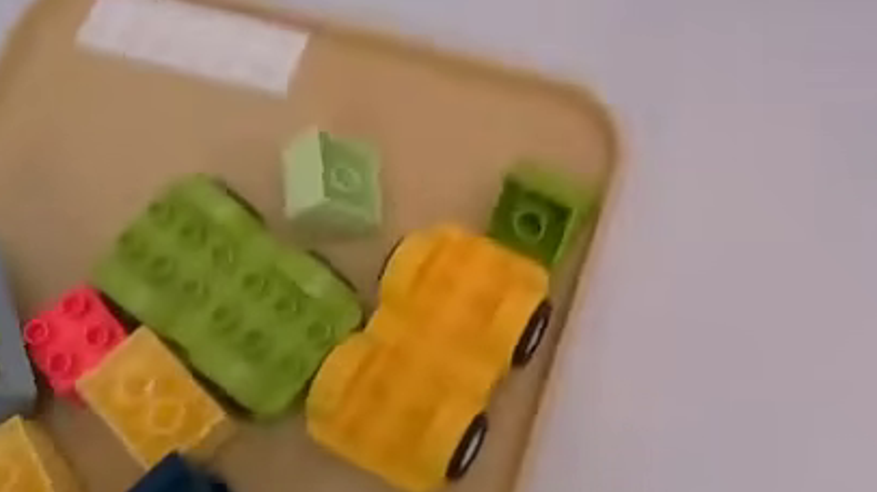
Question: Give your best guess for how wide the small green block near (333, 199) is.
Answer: 1.5 in

